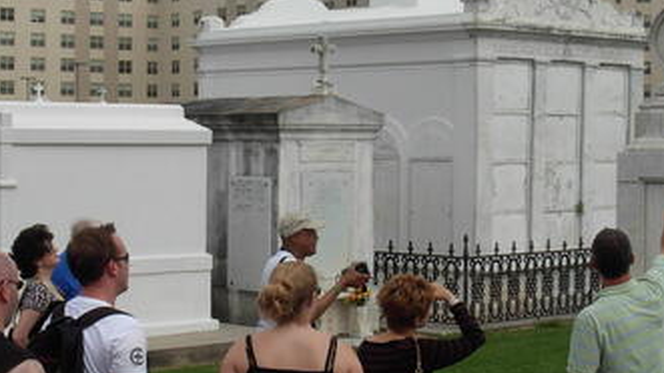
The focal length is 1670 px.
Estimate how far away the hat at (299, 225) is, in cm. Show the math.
Edge pixels: (278, 231), (321, 225)
Physical size ≈ 25.0 cm
Apparent size = sqrt((321 - 278)^2 + (231 - 225)^2) = 43 px
Distance from the camera = focal length * physical size / apparent size = 1670 * 25.0 / 43 = 970.9 cm
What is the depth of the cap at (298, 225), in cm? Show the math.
Edge pixels: (278, 231), (321, 225)
Physical size ≈ 24.9 cm
Apparent size = sqrt((321 - 278)^2 + (231 - 225)^2) = 43 px
Distance from the camera = focal length * physical size / apparent size = 1670 * 24.9 / 43 = 967.0 cm
